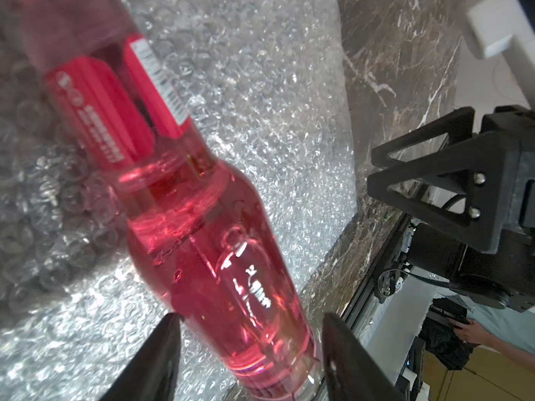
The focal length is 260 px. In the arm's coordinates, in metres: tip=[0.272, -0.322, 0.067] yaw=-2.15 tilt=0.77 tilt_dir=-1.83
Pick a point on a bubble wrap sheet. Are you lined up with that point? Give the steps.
Bubble wrap sheet: pixel (24, 311)
Where the gripper would land if it went straight down: (249, 325)
Gap right in the picture ≈ -0.060 m
Gap up in the picture ≈ 0.008 m
Picture right, in the arm's axes = (cos(yaw), sin(yaw)) = (cos(-2.15), sin(-2.15)) = (-0.547, -0.837)
Picture up, in the arm's axes = (-sin(yaw), cos(yaw)) = (0.837, -0.547)
Move = gap right × picture right + gap up × picture up = -0.060 × (-0.547, -0.837) + 0.008 × (0.837, -0.547) = (0.040, 0.046) m
Target = tip + move = (0.272, -0.322) + (0.040, 0.046) = (0.312, -0.276) m
Length of the move = √(0.040² + 0.046²) = 0.061 m
Lined up (within 0.02 m)? 0.061 ≥ 0.02, so no
